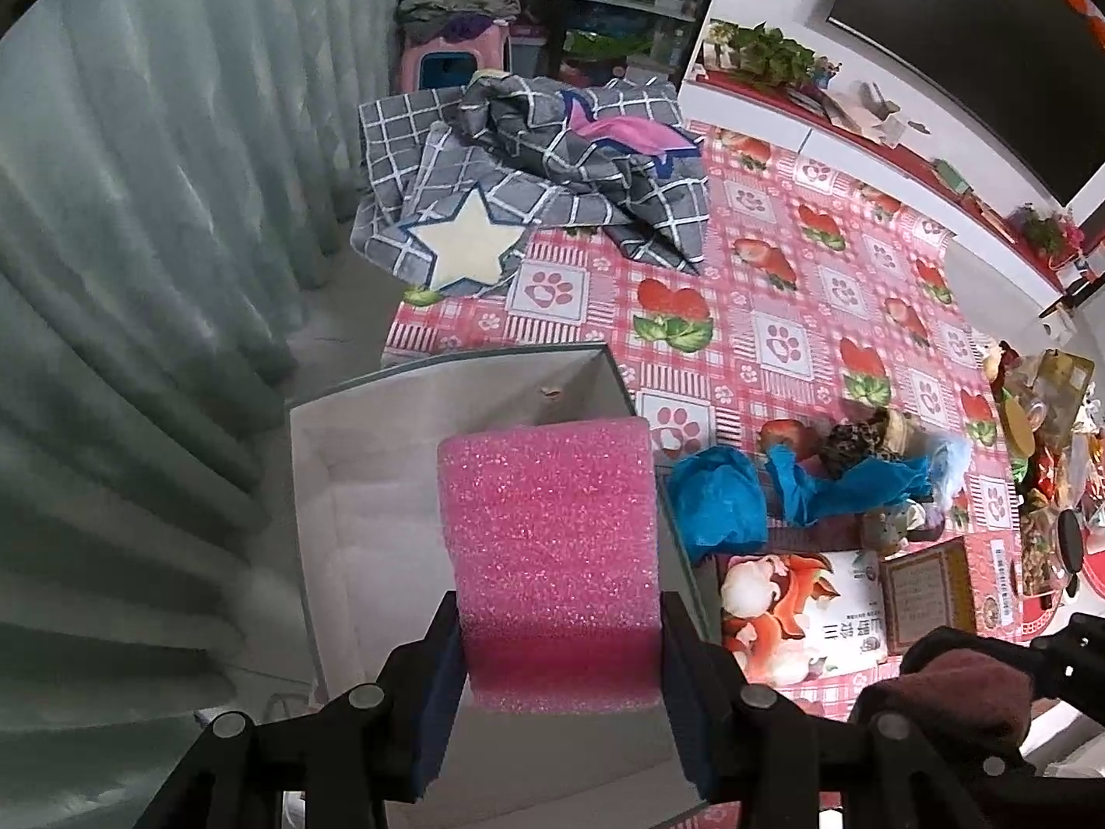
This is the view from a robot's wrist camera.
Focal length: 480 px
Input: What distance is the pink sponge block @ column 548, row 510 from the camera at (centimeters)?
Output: 10.0 centimeters
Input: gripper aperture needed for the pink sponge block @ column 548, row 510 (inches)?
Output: 1.8 inches
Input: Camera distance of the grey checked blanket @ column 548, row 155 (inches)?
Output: 15.1 inches
